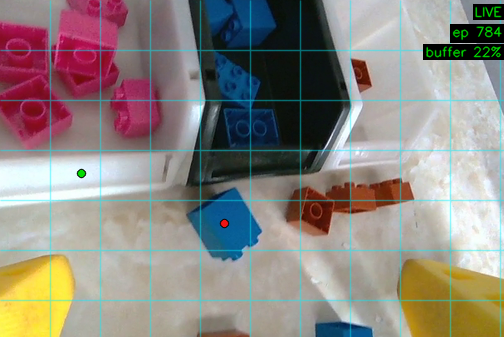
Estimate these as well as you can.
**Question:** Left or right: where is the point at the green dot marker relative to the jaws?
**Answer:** left

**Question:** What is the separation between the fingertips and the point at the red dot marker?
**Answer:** 13.1 cm

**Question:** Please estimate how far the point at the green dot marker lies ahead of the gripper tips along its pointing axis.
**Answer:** 8.9 cm

